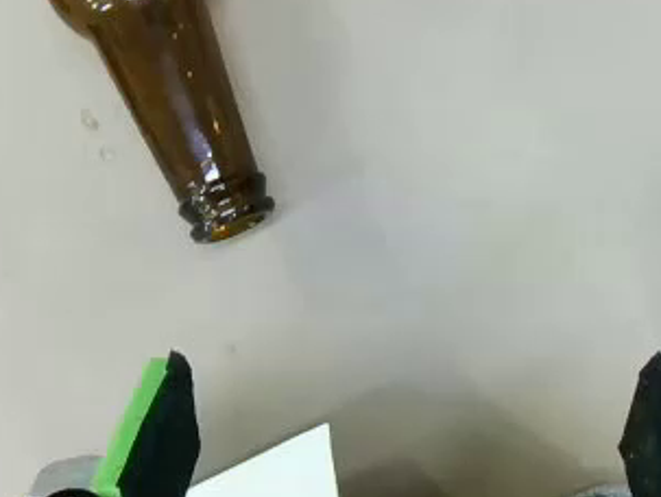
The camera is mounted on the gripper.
pixel (x=262, y=295) z-depth (inches) = 9.8
depth to pixel (x=533, y=3) (inches) = 9.3
pixel (x=289, y=79) depth value (inches) = 9.8
depth to pixel (x=225, y=291) (inches) = 9.9
Distance (pixel (x=225, y=291), pixel (x=625, y=190)) (inches) = 5.1
camera range to pixel (x=293, y=203) (inches) = 9.8
depth at pixel (x=323, y=426) (inches) = 9.0
